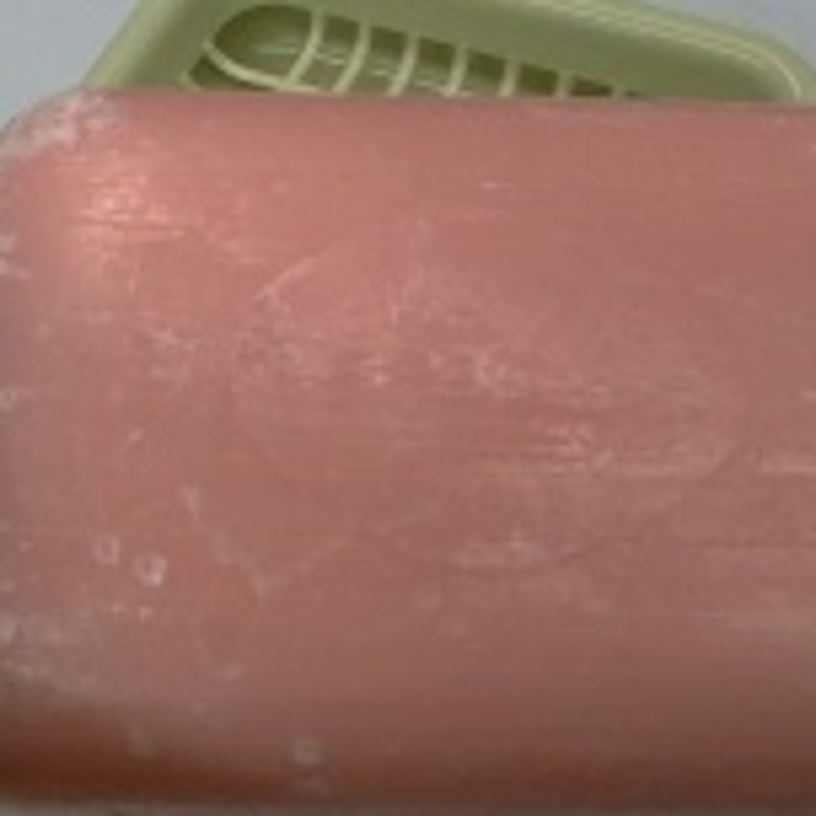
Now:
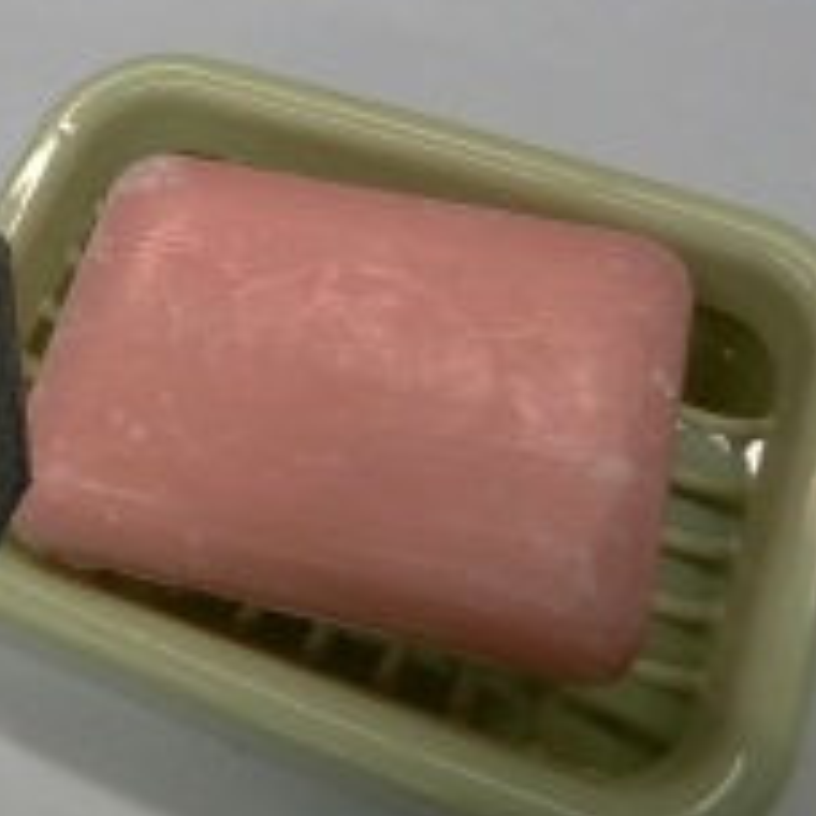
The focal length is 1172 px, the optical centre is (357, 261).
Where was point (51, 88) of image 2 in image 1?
out of view
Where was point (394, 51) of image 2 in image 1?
out of view
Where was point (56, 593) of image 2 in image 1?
hidden
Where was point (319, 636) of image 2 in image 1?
hidden
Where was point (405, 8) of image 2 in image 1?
out of view
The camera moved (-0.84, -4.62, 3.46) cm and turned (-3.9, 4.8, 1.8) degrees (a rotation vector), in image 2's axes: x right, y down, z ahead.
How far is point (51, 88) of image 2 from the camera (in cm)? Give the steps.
Same point in image 1: out of view, so can't triangulate
Depth ≈ 21.9 cm
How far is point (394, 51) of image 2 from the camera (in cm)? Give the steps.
Same point in image 1: out of view, so can't triangulate
Depth ≈ 21.6 cm
